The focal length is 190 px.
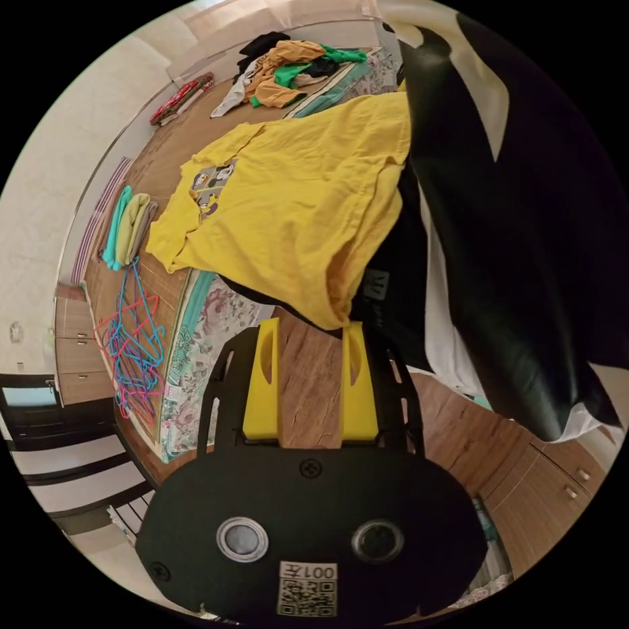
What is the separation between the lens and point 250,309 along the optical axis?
0.558 metres

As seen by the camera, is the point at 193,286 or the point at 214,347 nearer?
the point at 193,286

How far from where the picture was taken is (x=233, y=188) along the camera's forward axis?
32.9cm

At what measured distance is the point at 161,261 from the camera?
0.376 metres

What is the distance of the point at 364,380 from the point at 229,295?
449mm

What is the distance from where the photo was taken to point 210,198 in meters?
0.352

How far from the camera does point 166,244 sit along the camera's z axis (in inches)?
14.44

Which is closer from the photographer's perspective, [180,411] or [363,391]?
[363,391]

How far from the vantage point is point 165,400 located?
14.66 inches

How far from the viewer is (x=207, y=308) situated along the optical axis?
0.404 meters

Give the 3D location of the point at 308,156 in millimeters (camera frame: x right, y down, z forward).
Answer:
(-11, -266, 257)

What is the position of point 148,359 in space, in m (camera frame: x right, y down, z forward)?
(-0.441, 0.115, 0.381)

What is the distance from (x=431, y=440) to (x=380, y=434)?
3.069 feet

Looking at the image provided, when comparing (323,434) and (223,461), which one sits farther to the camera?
(323,434)

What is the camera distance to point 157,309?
387mm

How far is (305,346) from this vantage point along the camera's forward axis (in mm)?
851

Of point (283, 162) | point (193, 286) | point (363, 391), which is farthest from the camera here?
point (193, 286)

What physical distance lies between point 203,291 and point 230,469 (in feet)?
1.357

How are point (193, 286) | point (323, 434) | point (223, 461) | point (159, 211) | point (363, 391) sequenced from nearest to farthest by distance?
point (223, 461)
point (363, 391)
point (193, 286)
point (159, 211)
point (323, 434)

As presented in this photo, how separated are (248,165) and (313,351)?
0.720 meters

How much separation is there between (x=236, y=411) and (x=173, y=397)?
492 millimetres

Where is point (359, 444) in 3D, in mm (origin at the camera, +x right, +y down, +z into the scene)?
(16, 47, 58)

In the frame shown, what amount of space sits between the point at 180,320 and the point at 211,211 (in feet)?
0.802
